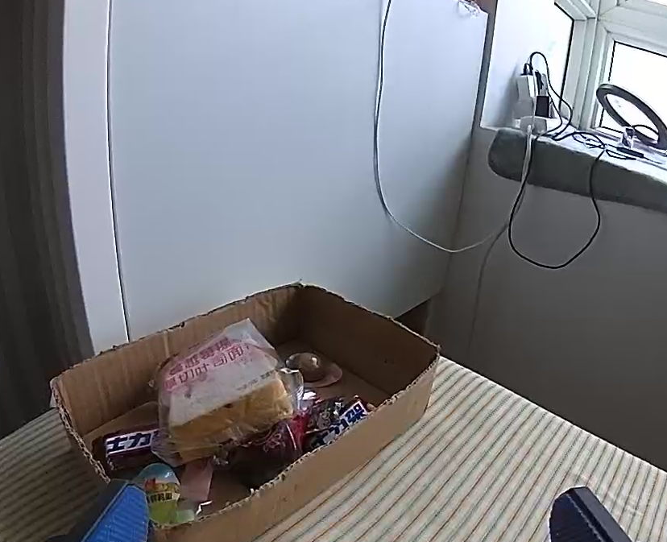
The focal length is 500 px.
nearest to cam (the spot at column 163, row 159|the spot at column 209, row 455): the spot at column 209, row 455
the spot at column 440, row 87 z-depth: 68 centimetres
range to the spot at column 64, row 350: 46 centimetres
